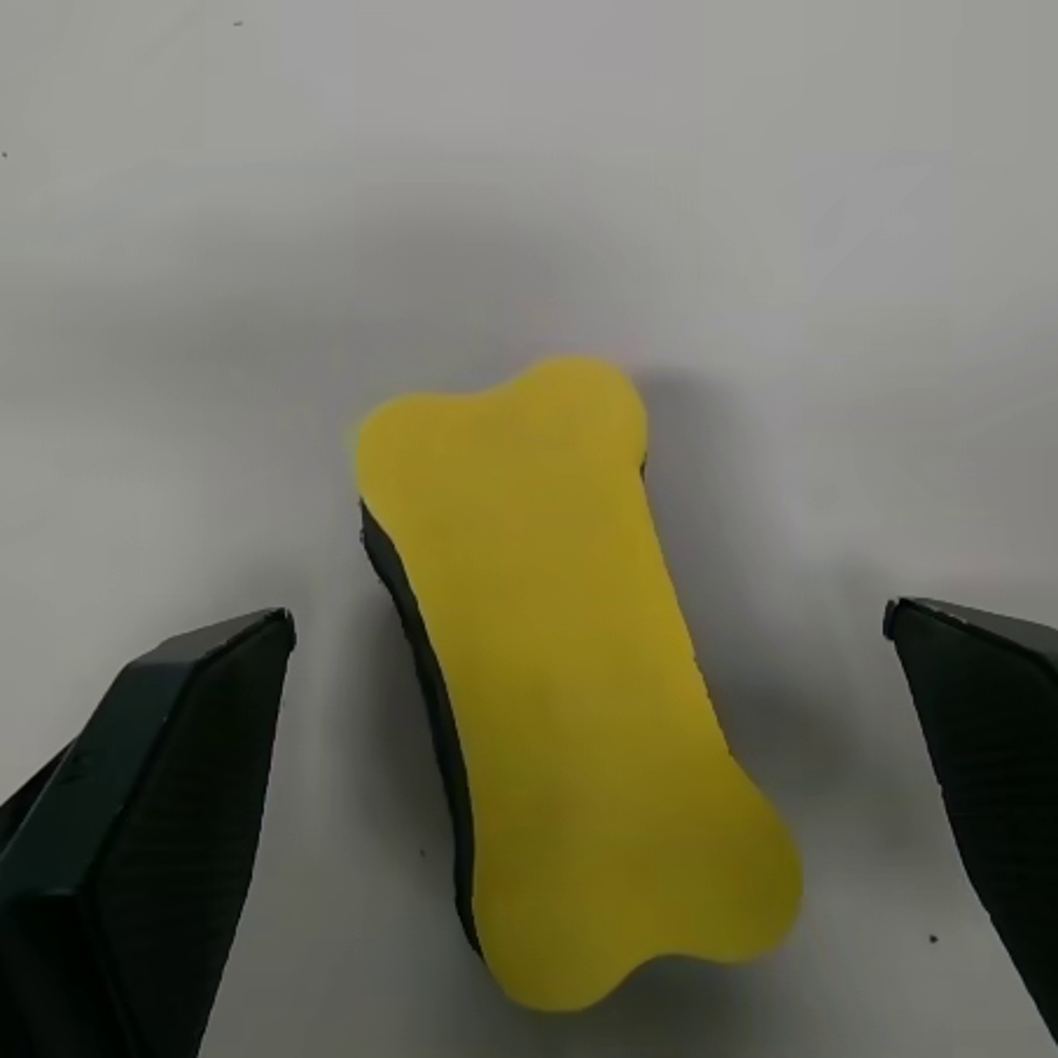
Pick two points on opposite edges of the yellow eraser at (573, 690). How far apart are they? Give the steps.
Real span ≈ 6.4 cm
Endpoints: (487, 390), (650, 958)
Span in pixels = sqrt((650 - 487)^2 + (958 - 390)^2) = 591 px
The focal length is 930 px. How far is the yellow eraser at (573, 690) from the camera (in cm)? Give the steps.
Distance from the camera = focal length * real span / span in pixels = 930 * 6.4 / 591 = 10.1 cm
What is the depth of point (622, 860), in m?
0.092
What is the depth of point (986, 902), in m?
0.084
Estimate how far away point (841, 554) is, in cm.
12.2
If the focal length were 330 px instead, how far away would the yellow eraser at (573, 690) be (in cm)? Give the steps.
Distance from the camera = focal length * real span / span in pixels = 330 * 6.4 / 591 = 3.6 cm
